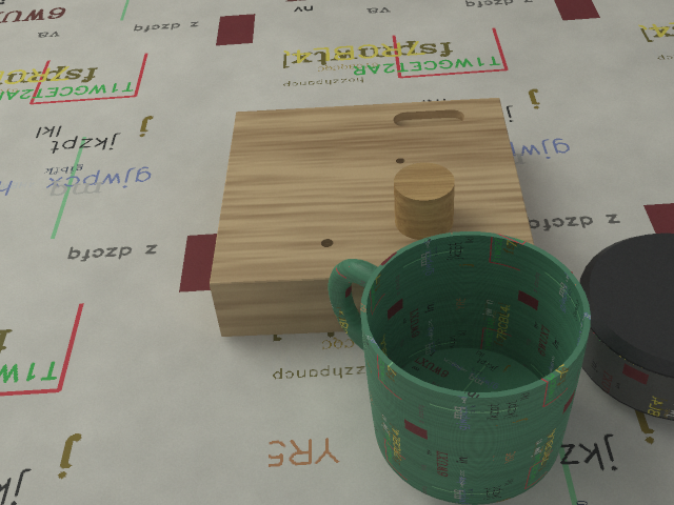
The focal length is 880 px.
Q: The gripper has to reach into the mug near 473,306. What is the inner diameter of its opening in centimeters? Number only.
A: 7.9
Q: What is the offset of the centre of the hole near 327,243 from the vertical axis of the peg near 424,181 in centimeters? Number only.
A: 4.7
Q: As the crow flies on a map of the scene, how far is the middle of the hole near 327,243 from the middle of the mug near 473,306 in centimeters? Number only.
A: 9.6
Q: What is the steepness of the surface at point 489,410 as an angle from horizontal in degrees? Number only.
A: 89
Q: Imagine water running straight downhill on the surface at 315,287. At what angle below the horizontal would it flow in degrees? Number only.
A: 90
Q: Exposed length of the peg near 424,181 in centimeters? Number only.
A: 2.4
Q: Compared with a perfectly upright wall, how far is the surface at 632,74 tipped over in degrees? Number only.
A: 90
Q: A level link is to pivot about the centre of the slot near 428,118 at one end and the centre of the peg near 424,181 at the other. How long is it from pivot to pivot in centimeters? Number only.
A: 8.4
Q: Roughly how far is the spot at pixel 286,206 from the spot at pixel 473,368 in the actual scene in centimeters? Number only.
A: 11.9
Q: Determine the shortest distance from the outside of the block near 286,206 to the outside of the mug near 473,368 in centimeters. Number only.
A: 0.8
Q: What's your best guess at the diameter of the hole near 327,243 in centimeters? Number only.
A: 0.6
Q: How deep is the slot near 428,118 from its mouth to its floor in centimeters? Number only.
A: 0.5
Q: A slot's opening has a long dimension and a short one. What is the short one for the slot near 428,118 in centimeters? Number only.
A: 1.4
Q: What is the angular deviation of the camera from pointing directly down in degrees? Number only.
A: 47
